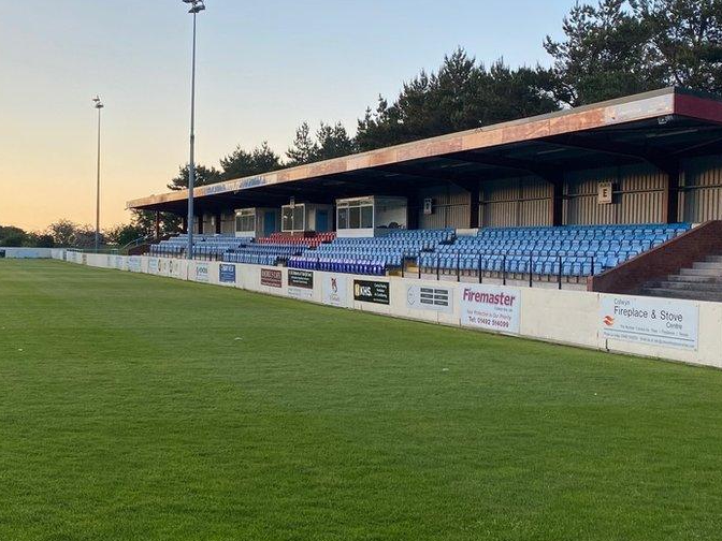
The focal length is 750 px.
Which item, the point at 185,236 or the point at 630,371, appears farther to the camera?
the point at 185,236

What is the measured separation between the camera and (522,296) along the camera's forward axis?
53.2 ft

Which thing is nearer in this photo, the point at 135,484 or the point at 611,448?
the point at 135,484

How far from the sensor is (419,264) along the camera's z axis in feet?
94.0

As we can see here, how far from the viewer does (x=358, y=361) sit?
1209cm

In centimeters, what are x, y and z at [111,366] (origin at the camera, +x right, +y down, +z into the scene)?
(-363, 140, 1086)

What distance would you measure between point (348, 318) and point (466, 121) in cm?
2900

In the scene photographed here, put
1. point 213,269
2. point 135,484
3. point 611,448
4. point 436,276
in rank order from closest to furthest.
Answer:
point 135,484 → point 611,448 → point 436,276 → point 213,269

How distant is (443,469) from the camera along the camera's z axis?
20.1 feet

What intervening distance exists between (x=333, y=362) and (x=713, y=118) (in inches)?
475

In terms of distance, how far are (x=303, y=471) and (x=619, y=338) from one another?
380 inches

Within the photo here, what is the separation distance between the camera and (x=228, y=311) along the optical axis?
811 inches

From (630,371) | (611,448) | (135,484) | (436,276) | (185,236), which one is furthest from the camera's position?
(185,236)

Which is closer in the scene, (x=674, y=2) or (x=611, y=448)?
(x=611, y=448)

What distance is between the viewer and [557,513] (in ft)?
16.9

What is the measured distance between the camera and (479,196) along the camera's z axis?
35.1 meters

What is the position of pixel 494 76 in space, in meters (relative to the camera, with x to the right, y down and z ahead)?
(7.87, -11.41, 43.77)

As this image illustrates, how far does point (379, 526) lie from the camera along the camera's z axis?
4793mm

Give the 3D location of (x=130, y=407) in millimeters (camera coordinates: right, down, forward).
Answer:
(-2505, 1488, 8131)

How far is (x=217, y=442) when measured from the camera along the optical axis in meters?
6.76

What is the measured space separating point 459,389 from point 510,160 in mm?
19710

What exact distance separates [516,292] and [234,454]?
11.1 metres

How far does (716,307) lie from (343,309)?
1213 cm
